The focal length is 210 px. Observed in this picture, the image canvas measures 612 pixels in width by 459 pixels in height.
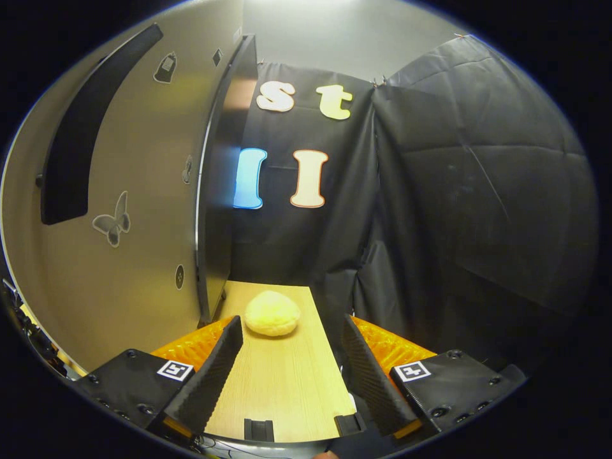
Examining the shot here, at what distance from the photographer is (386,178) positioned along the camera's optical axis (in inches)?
33.24

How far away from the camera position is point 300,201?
0.889m

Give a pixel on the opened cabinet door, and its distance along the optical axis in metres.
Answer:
(139,191), 0.145 metres

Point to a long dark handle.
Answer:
(81, 128)

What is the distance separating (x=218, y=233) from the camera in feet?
1.493

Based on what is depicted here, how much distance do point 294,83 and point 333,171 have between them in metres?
0.602

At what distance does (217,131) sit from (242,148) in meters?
0.518

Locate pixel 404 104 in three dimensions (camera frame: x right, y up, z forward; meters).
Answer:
(0.434, 0.611, 0.645)

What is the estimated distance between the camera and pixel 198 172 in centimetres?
31.1

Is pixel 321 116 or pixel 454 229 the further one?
pixel 321 116

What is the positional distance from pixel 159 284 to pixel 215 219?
0.776ft

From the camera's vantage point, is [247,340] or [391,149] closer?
[247,340]

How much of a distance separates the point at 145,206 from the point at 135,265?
6.8cm

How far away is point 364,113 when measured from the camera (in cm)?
92.2

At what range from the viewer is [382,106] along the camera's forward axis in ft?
2.704

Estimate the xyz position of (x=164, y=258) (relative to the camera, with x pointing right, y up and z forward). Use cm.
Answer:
(-18.1, -4.2, 21.5)

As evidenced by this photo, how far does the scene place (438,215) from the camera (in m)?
0.539

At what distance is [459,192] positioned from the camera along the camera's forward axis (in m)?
0.447

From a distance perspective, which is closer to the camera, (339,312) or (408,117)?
(408,117)
